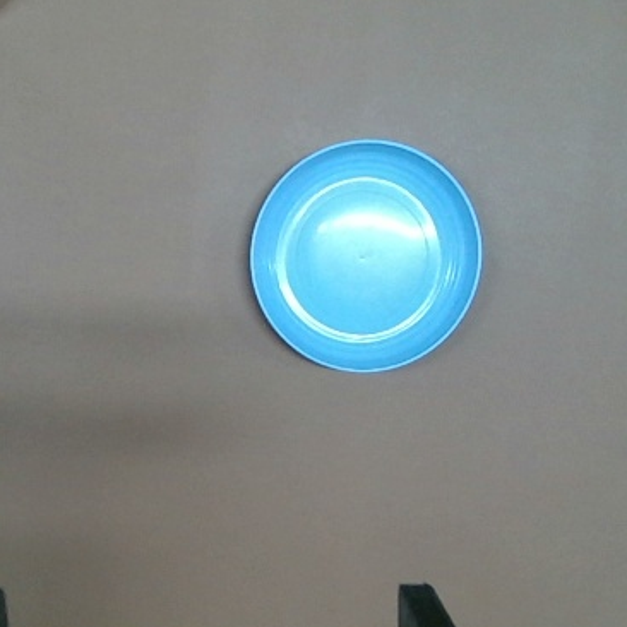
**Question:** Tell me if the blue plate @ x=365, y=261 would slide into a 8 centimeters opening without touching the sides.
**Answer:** nope

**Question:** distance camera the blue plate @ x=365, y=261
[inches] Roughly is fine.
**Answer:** about 23 inches

